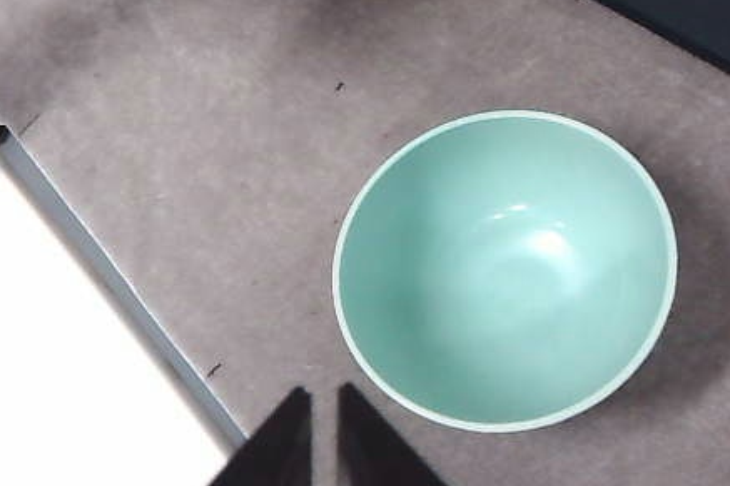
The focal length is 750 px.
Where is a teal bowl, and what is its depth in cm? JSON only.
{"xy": [505, 261], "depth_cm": 32.4}
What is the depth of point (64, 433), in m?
0.376
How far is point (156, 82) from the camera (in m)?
0.449
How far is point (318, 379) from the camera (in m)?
0.338
